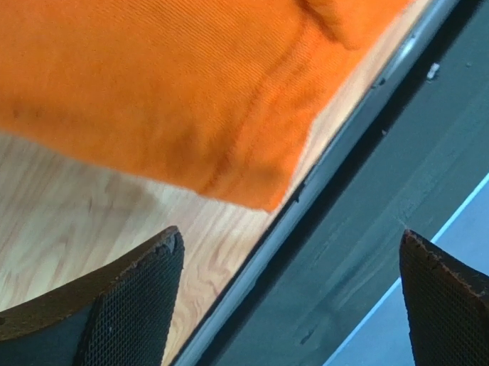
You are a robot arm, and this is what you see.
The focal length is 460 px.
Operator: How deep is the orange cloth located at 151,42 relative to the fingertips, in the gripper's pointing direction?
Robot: About 0.6 centimetres.
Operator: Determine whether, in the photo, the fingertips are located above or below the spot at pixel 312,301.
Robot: Above.
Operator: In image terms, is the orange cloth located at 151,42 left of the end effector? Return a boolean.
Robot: True
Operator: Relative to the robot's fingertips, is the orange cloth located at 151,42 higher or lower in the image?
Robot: Higher.
